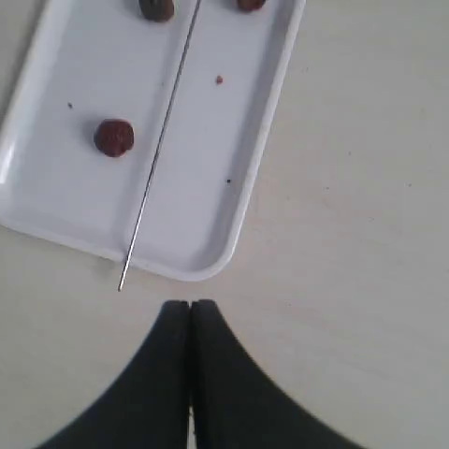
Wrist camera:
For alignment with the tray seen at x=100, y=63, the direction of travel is left.
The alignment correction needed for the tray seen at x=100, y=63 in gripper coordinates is 6.3 cm left and 5.3 cm up.
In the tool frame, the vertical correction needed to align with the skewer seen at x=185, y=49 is 6.3 cm up.
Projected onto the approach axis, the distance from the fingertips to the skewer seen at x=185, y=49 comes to 25.2 cm.
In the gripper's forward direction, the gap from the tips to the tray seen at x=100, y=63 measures 26.3 cm.
